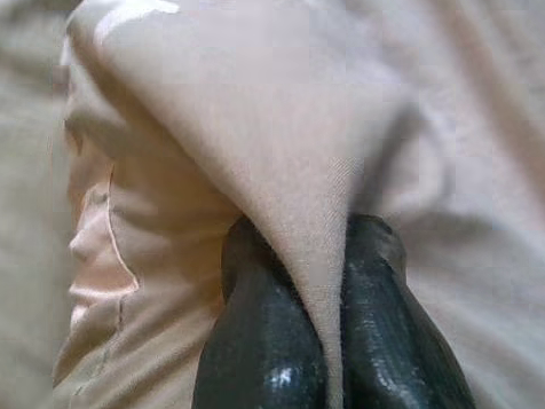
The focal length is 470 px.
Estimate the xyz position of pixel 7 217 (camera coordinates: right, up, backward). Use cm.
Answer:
(-12.4, -0.6, -21.4)

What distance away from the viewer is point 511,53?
26.3 cm

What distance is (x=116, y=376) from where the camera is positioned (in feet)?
0.414

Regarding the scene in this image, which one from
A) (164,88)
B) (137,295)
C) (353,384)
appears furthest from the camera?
(137,295)

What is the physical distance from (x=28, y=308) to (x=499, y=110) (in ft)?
0.836

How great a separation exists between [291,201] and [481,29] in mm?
247

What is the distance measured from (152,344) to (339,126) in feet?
0.252

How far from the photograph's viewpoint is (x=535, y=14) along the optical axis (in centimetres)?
28.8

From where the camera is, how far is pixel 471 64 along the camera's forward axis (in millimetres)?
257

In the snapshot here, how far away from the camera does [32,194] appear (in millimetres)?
224

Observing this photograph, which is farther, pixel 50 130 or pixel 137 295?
pixel 50 130

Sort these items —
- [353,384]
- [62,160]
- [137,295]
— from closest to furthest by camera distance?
[353,384] → [137,295] → [62,160]

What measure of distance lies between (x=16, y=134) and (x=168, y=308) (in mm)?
161

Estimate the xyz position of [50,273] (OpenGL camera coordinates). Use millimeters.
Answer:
(-102, -32, -210)

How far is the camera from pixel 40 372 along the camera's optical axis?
0.184 meters

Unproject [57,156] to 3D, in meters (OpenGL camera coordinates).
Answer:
(-0.110, 0.025, -0.237)

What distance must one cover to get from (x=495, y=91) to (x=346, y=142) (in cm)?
20.6

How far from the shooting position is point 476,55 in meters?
0.258

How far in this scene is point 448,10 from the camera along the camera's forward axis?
26.3cm

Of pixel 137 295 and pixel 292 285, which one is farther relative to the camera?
pixel 137 295

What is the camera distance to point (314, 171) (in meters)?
0.074

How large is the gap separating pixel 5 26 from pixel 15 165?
8.2 centimetres

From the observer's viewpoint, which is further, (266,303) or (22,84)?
(22,84)
